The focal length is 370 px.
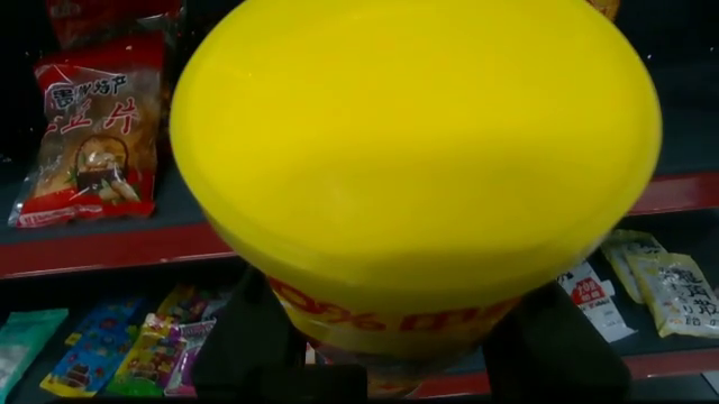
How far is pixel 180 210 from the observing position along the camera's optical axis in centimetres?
42.9

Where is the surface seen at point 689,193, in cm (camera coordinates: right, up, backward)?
(34.6, 1.9, -38.4)

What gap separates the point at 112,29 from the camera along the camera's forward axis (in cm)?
53.1

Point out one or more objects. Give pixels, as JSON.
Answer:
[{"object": "held can", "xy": [416, 157]}]

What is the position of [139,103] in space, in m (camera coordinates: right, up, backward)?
(-0.288, 0.140, -0.471)

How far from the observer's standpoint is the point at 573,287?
27.97 inches

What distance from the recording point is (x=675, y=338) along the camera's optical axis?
0.67 m

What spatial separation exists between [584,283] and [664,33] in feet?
1.49

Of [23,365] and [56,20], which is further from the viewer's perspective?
[23,365]

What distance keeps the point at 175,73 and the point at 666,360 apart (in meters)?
0.96

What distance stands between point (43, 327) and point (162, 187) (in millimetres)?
733

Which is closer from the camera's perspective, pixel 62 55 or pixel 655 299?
pixel 62 55

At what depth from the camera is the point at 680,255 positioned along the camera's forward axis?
77.6 cm

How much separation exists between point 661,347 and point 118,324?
1096mm

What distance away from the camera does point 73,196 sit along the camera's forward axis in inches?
16.99

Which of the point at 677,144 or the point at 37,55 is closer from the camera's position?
the point at 677,144

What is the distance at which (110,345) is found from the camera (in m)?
0.78

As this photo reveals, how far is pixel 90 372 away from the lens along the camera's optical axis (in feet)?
2.46
